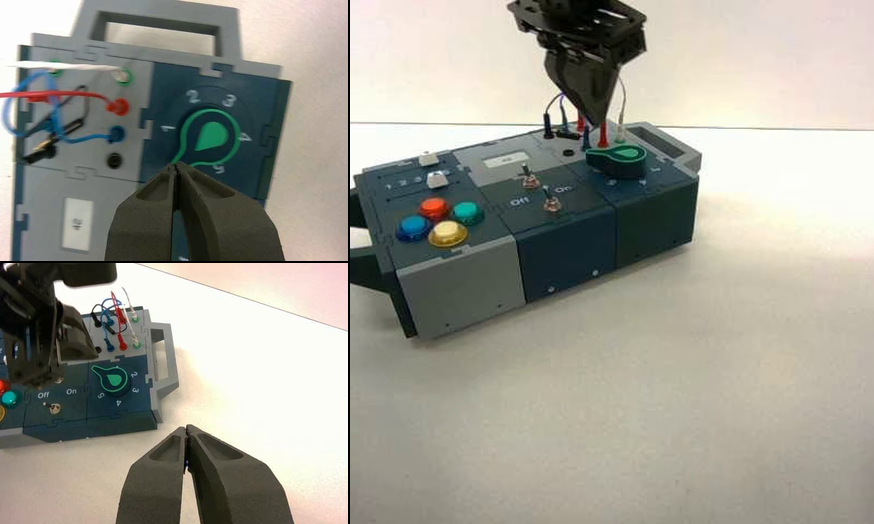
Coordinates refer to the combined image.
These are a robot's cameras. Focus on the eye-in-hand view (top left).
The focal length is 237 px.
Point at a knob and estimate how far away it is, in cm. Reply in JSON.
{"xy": [212, 136], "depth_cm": 16.9}
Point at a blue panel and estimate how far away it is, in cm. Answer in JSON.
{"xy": [265, 109], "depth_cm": 18.6}
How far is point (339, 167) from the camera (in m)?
0.279
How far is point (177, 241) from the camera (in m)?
0.207
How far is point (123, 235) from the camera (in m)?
0.070
